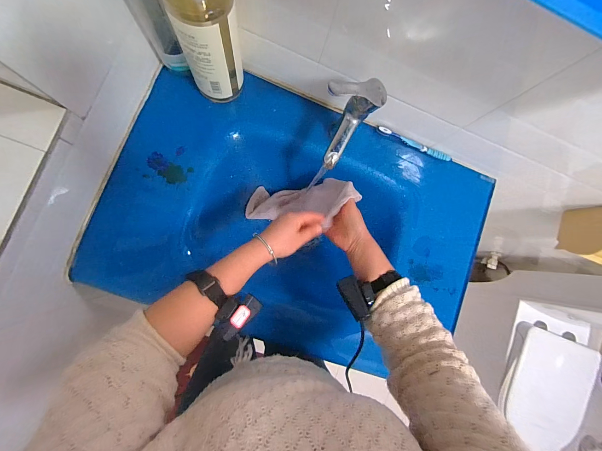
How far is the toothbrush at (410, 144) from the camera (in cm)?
59.7
